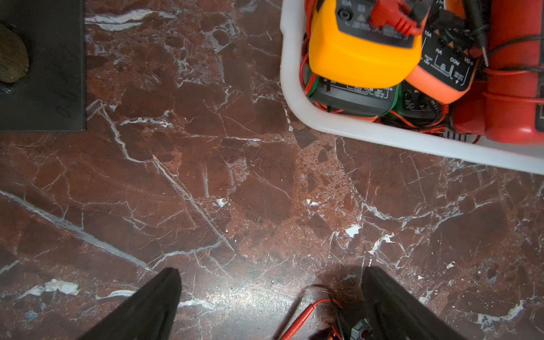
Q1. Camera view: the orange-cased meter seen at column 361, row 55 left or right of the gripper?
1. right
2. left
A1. 1.

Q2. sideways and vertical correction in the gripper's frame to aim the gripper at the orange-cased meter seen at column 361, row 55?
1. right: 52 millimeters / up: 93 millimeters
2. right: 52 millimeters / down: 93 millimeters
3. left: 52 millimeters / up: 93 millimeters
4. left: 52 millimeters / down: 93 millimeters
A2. 1.

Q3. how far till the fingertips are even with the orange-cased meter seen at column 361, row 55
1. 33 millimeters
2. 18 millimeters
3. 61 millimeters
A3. 3.

